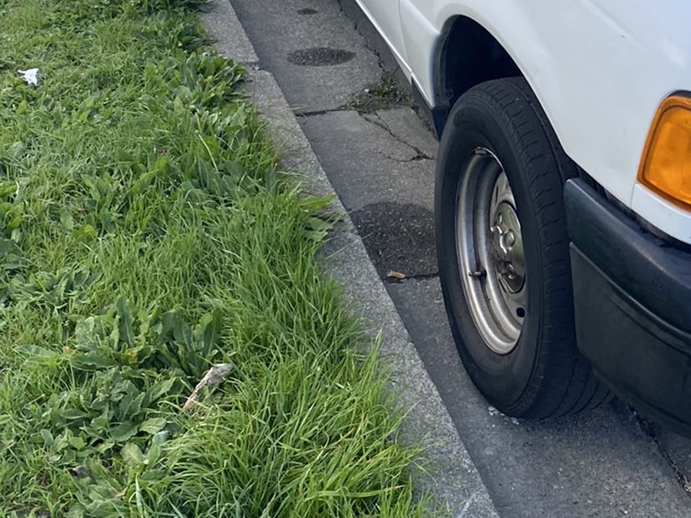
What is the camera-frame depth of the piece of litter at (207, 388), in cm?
280.1
